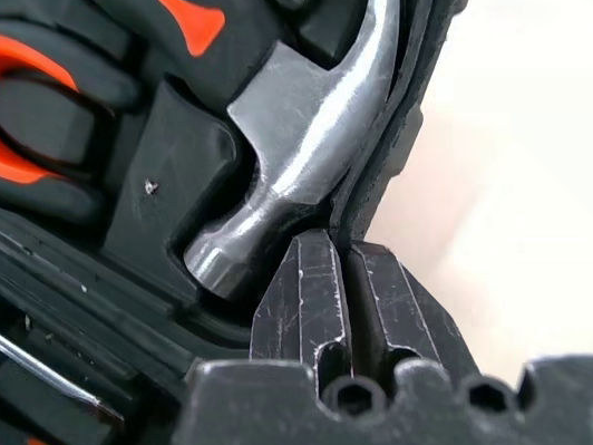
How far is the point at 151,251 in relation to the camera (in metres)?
0.11

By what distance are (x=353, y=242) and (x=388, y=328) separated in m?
0.03

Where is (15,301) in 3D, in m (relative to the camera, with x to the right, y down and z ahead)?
(-0.074, 0.021, 0.117)

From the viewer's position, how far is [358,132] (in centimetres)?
8.8

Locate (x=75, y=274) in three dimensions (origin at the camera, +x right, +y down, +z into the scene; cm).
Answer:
(-6.1, 1.4, 12.2)

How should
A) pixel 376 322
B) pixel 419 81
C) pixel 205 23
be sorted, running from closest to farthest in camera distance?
pixel 376 322 < pixel 419 81 < pixel 205 23

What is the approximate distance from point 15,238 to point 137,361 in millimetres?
57

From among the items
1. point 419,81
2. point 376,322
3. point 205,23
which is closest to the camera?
point 376,322

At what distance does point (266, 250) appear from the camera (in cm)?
9.9

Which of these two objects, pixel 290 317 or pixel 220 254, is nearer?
pixel 290 317

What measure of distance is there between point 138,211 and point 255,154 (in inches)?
1.80

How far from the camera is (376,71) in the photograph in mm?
86

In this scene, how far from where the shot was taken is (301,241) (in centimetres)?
8.7

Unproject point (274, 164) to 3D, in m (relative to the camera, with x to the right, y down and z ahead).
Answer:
(-0.004, -0.012, 0.092)

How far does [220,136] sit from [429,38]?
4.9 centimetres

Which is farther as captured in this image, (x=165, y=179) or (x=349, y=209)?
(x=165, y=179)

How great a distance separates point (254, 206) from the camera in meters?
0.10

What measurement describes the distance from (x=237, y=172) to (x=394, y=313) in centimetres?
5.1

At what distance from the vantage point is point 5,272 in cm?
12.0

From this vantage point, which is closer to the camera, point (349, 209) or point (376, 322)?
point (376, 322)

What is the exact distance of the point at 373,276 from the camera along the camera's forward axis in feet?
0.24

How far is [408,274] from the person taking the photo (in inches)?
2.94
